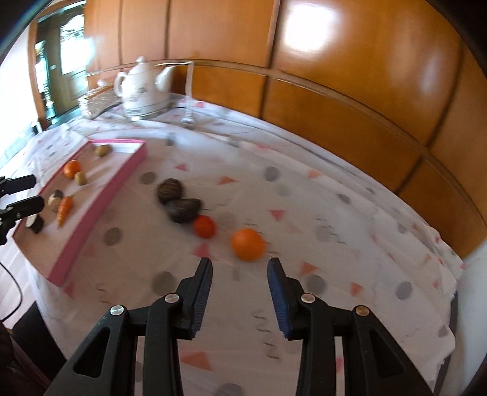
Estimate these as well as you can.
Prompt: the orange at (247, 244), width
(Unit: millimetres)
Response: 36 mm

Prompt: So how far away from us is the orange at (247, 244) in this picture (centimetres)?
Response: 21.2 cm

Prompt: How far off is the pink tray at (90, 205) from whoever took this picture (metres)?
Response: 0.205 m

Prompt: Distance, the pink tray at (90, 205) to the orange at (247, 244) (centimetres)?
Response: 22.7 cm

